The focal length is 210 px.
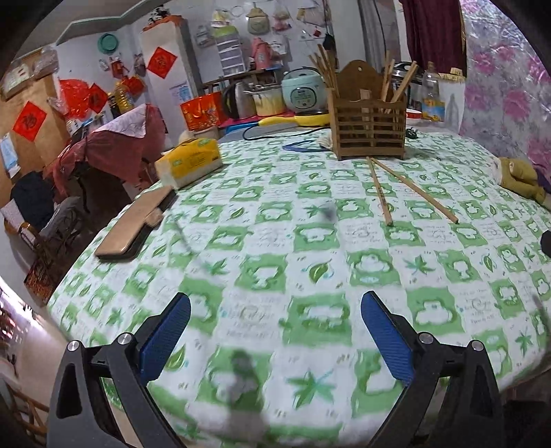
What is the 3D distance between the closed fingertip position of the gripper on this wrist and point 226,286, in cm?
5.8

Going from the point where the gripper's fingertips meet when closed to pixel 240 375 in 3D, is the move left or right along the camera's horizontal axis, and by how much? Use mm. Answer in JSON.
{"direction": "left", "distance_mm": 22}

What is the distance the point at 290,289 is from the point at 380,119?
1.124 ft

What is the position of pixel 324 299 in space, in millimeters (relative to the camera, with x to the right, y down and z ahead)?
(35, 48, 149)

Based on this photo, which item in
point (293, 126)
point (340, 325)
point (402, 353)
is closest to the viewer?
point (402, 353)

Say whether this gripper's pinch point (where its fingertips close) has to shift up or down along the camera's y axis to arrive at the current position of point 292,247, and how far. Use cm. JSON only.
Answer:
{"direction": "up", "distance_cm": 2.3}

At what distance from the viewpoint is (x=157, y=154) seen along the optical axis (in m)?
1.76

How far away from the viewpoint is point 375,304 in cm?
9.2

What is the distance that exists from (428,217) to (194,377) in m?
0.28

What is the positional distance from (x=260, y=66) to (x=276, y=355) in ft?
7.46

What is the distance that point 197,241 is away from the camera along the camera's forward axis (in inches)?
9.09

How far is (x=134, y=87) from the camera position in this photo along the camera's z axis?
1.77 meters

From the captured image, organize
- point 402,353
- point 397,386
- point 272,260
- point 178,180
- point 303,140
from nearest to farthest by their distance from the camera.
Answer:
point 402,353
point 397,386
point 272,260
point 178,180
point 303,140

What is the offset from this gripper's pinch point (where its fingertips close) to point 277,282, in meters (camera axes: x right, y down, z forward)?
(0.001, 0.004, 0.038)

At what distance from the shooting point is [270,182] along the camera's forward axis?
0.32m

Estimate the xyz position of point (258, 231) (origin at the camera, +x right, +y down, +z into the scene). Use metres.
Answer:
(-0.019, -0.004, 0.229)

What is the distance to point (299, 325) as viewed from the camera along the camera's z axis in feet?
0.44

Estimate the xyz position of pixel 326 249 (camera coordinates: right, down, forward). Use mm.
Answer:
(46, 13, 192)

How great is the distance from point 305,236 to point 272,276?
59 mm

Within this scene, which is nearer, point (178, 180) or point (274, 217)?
point (274, 217)

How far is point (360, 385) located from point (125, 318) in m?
0.20

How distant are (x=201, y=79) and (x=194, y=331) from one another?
2.82 meters

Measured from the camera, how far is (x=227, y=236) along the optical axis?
0.751 feet

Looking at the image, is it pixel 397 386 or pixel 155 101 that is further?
pixel 155 101

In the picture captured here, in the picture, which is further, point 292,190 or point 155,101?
point 155,101

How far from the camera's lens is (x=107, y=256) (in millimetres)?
220

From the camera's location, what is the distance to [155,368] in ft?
0.20
